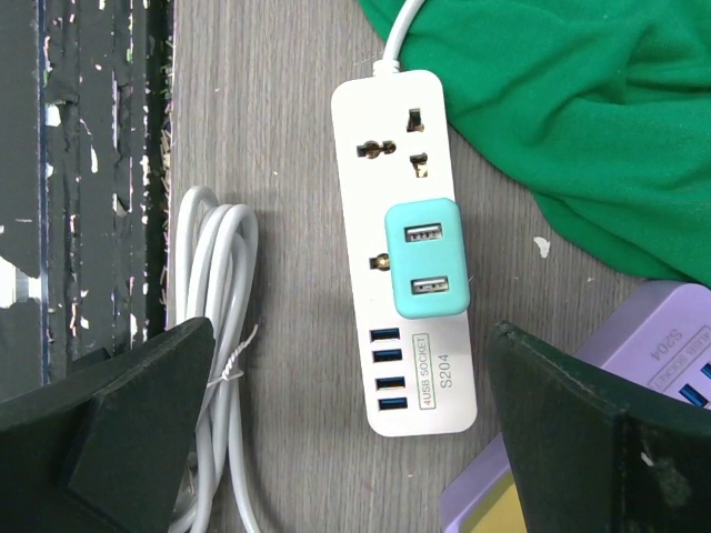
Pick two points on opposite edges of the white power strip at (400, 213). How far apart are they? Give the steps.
Real span ≈ 15.6 cm
Edges: (384, 75), (427, 434)
Apparent span = √((427 − 384)² + (434 − 75)²) = 362 px
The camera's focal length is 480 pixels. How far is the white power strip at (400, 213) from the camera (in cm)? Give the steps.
Distance = focal length × real span / apparent span = 480 × 15.6 / 362 = 20.7 cm
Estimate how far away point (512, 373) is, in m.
0.124
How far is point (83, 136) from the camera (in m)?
0.256
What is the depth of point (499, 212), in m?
0.231
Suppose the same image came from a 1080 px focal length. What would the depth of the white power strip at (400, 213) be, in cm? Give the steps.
Distance = focal length × real span / apparent span = 1080 × 15.6 / 362 = 46.5 cm
